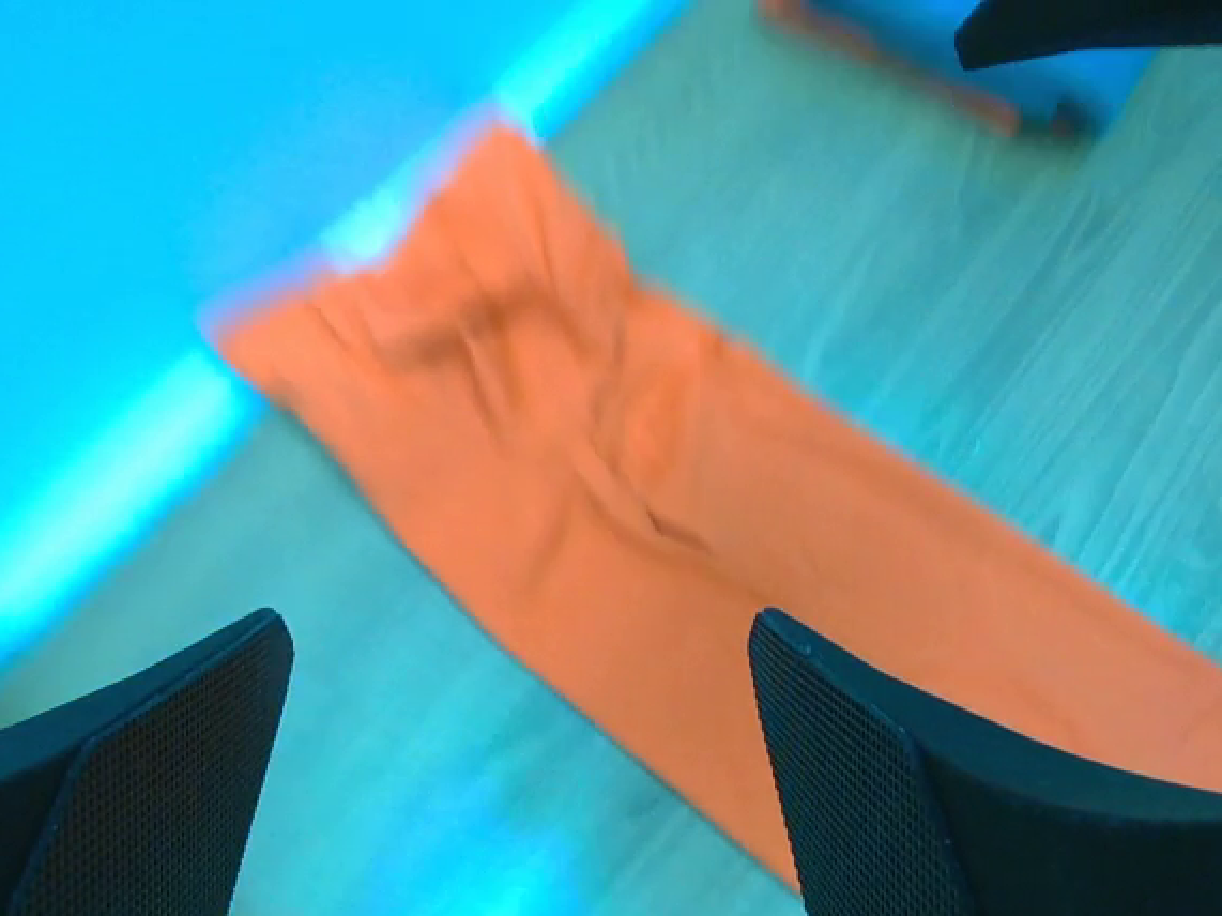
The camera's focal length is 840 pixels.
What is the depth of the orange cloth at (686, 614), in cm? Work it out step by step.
Physical span ≈ 21.3 cm
Opposite edges: (602, 726), (838, 416)
Span in pixels = √((838 − 602)² + (726 − 416)²) = 390 px
Distance from the camera = focal length × physical span ÷ span in pixels = 840 × 21.3 ÷ 390 = 45.9 cm
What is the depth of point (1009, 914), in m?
0.07
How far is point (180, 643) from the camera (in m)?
0.45
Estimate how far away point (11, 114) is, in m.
0.35
